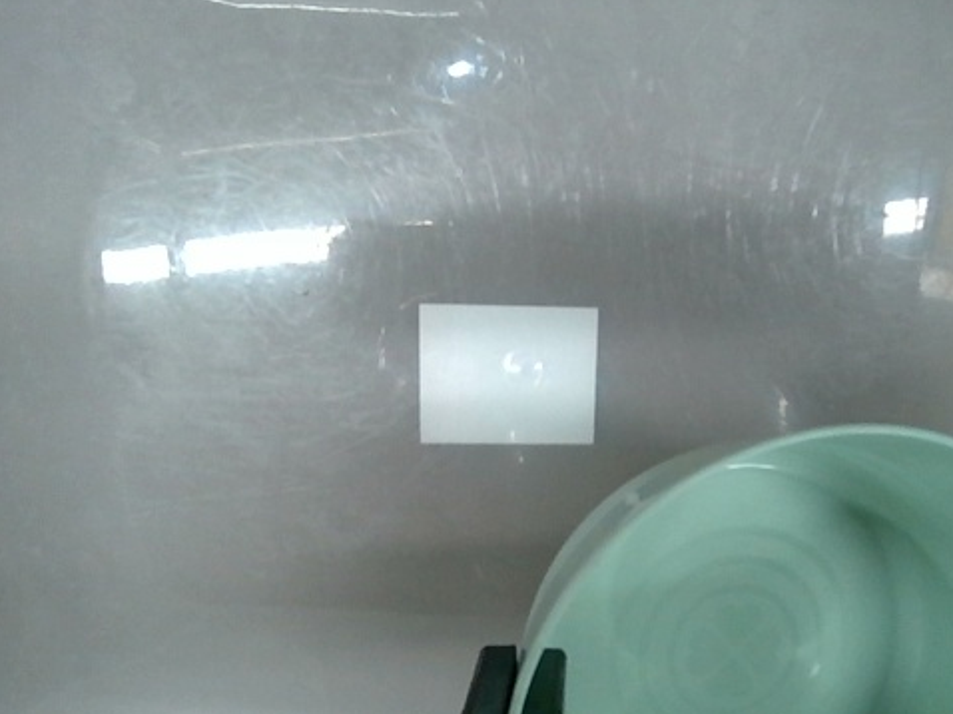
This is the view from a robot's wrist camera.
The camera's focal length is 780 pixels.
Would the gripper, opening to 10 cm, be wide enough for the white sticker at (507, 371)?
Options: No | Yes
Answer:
Yes
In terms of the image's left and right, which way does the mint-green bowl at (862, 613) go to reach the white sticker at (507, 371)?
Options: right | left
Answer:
left
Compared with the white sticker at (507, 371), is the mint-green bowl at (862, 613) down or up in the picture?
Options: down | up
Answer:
down
